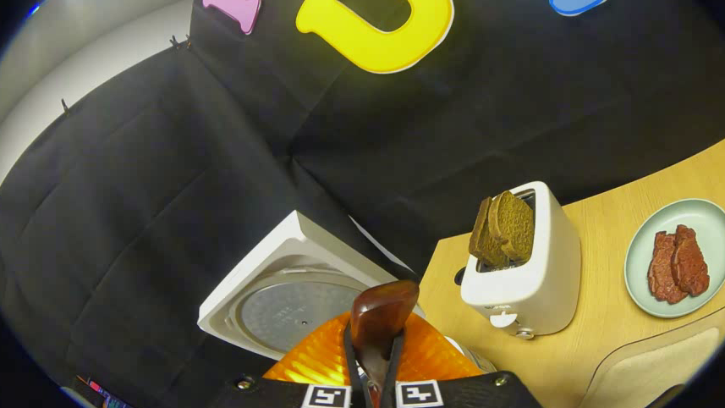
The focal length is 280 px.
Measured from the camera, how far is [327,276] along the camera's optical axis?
241mm

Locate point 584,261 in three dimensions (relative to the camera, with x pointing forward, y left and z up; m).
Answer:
(0.333, -0.371, -0.116)

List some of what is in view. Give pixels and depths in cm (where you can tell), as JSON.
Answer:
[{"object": "white toaster", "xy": [532, 266], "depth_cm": 25.9}, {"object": "beige mat", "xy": [650, 380]}]

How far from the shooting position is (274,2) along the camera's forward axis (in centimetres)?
43.5

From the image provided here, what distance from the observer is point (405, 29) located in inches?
14.02

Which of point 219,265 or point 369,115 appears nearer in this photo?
point 369,115

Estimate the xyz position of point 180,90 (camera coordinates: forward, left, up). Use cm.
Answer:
(81.1, 73.4, 50.5)

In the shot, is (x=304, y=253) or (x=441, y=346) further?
(x=304, y=253)

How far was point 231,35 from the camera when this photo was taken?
1.879ft

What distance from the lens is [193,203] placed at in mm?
831

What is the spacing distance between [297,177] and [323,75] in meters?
0.406

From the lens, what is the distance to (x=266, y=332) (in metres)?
0.279

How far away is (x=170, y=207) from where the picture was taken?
776 millimetres

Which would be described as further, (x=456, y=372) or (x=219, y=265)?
(x=219, y=265)

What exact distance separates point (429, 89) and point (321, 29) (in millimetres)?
264

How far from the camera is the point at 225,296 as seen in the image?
9.32 inches

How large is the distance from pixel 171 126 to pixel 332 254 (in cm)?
105.2

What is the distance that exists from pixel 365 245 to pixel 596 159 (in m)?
0.669
